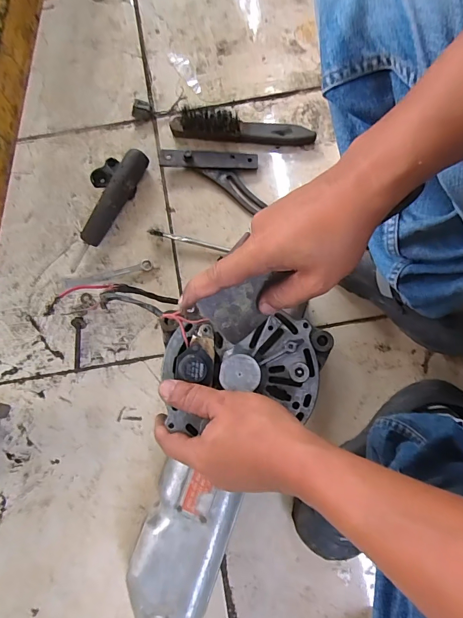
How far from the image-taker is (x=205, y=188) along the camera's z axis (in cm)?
61.9

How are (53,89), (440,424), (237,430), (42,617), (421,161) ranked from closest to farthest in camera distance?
1. (421,161)
2. (237,430)
3. (440,424)
4. (42,617)
5. (53,89)

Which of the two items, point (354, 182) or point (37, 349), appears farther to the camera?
point (37, 349)

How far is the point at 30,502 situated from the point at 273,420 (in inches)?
17.49

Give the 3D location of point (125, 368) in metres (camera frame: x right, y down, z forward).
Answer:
(-0.159, 0.090, 0.563)

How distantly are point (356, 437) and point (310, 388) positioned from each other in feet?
0.853

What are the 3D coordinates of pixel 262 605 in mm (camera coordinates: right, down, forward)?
(42, 397, 498)

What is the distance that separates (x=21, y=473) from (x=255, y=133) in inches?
24.72

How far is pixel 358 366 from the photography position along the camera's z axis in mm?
563

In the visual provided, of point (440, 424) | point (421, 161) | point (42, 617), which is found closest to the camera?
point (421, 161)

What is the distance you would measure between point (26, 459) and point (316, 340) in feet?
1.465

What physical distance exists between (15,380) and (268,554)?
43.8cm

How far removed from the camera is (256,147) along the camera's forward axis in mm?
640

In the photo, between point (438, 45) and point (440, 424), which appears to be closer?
point (438, 45)

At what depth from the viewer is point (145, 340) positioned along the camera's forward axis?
573mm

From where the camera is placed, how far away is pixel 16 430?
53.9 centimetres

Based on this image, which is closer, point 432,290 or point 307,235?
point 307,235

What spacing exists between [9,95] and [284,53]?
0.451 metres

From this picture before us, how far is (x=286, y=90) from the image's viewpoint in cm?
66.1

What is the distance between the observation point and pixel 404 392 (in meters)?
0.523

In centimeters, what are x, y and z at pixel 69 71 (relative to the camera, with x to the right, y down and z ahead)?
(-28.1, -41.2, 66.5)

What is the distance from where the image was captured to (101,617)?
49.4cm

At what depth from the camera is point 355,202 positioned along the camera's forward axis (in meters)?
0.240
